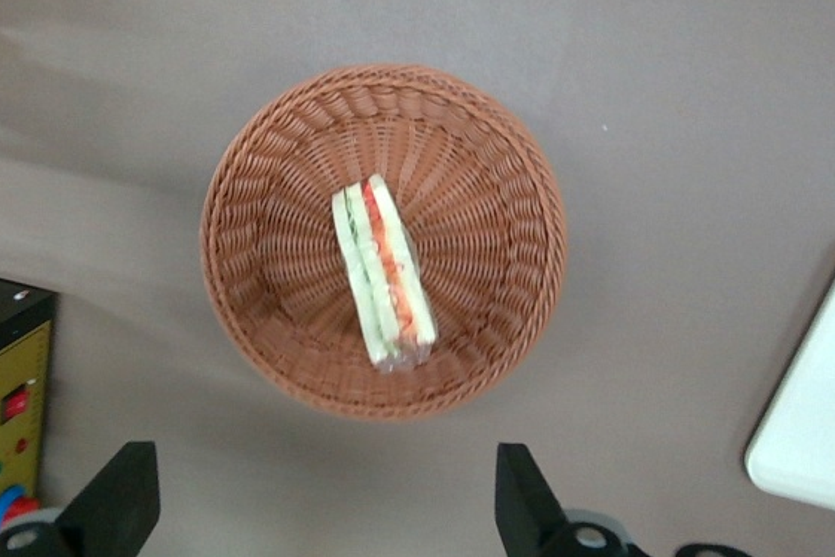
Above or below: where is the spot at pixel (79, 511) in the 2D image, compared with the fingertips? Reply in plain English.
The spot at pixel (79, 511) appears below the fingertips in the 2D image.
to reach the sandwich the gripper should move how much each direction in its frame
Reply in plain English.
To get to the sandwich: 21 mm to the right, 1 mm up and 272 mm forward.
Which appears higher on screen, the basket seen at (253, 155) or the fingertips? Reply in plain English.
In the picture, the basket seen at (253, 155) appears higher than the fingertips.
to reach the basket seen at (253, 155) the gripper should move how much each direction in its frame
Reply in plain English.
To get to the basket: 83 mm to the left, 90 mm up and 317 mm forward.
